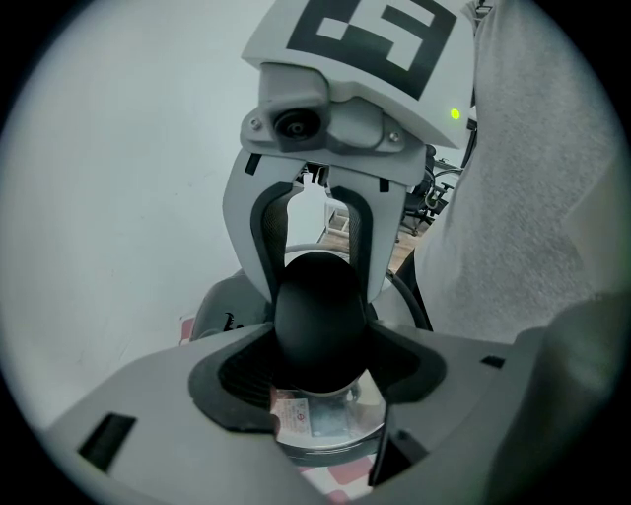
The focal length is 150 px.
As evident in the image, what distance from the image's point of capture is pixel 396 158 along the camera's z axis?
3.26 inches

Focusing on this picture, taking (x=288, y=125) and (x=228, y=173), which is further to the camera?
(x=228, y=173)

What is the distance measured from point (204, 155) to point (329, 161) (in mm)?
444

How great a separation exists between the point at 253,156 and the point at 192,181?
38.4cm

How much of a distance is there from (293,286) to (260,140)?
9.6cm

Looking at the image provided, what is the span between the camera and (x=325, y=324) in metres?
0.083

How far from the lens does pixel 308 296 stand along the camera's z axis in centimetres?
9.4

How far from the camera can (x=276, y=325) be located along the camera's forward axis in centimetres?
8.4

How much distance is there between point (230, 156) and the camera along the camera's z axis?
39.3 centimetres

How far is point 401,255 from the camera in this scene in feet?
5.472

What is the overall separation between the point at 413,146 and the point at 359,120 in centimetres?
4.5

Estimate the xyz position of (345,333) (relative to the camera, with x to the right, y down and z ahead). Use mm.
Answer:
(17, 49, 80)

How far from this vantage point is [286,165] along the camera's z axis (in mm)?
88

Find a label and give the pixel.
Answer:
(296, 413)

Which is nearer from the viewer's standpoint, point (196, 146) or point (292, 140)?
point (292, 140)

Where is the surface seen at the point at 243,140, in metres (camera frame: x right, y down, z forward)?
(-0.049, -0.073, 0.080)

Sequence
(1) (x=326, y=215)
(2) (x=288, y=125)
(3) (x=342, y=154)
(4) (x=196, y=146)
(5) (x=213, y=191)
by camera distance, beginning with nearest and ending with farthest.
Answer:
(2) (x=288, y=125) → (3) (x=342, y=154) → (4) (x=196, y=146) → (5) (x=213, y=191) → (1) (x=326, y=215)

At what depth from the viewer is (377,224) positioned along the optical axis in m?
0.101
